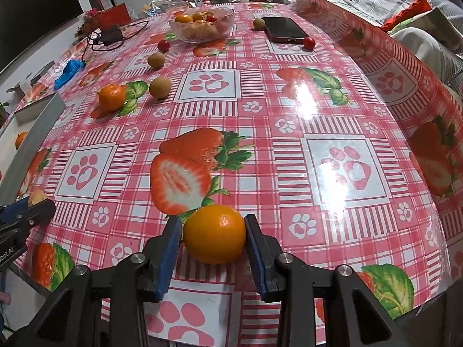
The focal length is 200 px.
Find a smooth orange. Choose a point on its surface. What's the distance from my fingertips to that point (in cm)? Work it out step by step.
Where the fingertips would meet: at (214, 223), depth ≈ 12.9 cm
Smooth orange: at (214, 234), depth ≈ 9.6 cm
Ahead = object depth - fingertip depth = 9.6 - 12.9 = -3.3 cm
Right of the fingertips ≈ 0.0 cm
Down from the fingertips ≈ -0.4 cm
Straight-line distance = √(ahead² + right² + down²) = √((-3.3)² + 0.0² + (-0.4)²) = 3.3 cm
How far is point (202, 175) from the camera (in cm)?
15.2
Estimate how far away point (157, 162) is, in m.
0.165
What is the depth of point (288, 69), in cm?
22.3
